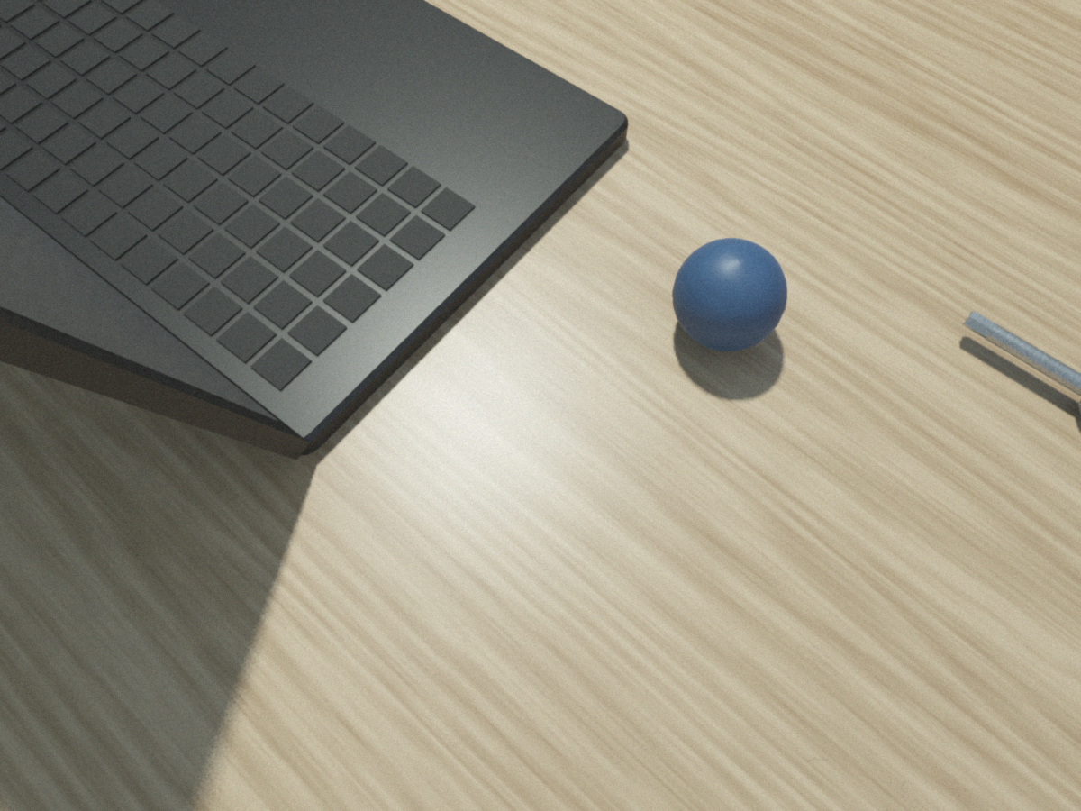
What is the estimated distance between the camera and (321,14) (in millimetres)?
402

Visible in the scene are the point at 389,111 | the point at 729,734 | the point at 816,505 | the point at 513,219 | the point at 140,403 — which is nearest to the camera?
the point at 140,403

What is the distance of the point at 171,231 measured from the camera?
1.122 feet

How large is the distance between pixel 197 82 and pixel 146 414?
162 millimetres

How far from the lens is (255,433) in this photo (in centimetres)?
27.0

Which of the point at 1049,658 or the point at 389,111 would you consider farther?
the point at 389,111

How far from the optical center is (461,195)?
352 mm

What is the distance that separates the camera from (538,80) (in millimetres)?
383

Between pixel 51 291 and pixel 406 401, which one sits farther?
pixel 406 401

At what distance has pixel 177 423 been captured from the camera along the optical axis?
1.040ft

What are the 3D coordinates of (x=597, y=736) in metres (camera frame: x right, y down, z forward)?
(0.018, 0.106, 0.267)

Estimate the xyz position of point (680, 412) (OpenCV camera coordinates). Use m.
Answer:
(0.054, 0.003, 0.320)

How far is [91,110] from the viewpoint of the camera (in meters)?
0.373

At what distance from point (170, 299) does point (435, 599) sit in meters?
0.158

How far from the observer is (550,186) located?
355mm

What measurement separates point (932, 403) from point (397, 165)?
23.8cm

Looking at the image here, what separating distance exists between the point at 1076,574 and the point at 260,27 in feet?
1.356
